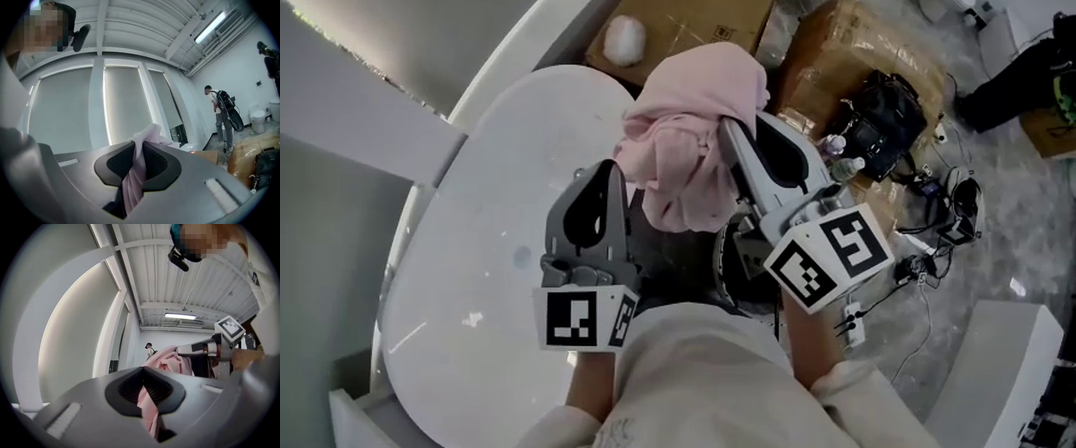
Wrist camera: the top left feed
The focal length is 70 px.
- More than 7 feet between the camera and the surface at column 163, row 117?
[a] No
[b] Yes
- a
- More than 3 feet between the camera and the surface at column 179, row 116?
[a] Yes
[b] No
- a
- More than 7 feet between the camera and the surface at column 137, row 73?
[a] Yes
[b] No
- b
